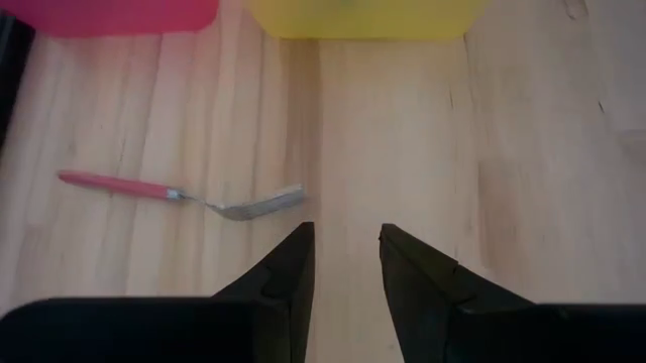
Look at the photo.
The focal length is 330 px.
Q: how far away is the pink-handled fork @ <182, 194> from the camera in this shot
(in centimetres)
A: 24.0
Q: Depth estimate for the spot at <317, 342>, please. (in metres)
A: 0.211
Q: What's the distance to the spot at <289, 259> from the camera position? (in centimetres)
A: 7.6
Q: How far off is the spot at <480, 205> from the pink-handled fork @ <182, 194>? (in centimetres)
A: 21.3
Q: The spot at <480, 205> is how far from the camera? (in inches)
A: 8.7
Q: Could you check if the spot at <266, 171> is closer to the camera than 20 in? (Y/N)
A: Y
